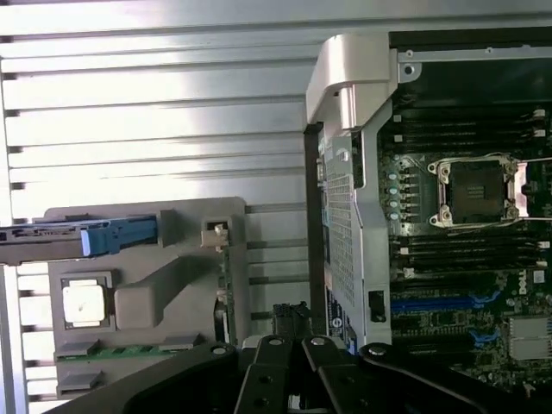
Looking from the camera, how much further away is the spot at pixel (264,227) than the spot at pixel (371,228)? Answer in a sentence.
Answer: The depth of the spot at pixel (264,227) exceeds that of the spot at pixel (371,228) by 0.169 m.
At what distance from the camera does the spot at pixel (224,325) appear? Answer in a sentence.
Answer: By my estimate, the spot at pixel (224,325) is 0.296 m from the camera.
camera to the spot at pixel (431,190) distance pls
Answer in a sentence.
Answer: Relative to the camera, the spot at pixel (431,190) sits at a depth of 0.356 m.
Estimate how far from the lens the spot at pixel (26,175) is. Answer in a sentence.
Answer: The spot at pixel (26,175) lies at roughly 0.372 m from the camera.
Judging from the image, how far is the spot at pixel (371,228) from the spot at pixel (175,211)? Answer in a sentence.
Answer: Between the spot at pixel (371,228) and the spot at pixel (175,211), the distance is 0.233 m.
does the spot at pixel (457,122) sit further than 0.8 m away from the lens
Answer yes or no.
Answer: no
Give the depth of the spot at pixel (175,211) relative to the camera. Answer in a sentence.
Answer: Seen from the camera, the spot at pixel (175,211) lies at a depth of 0.369 m.
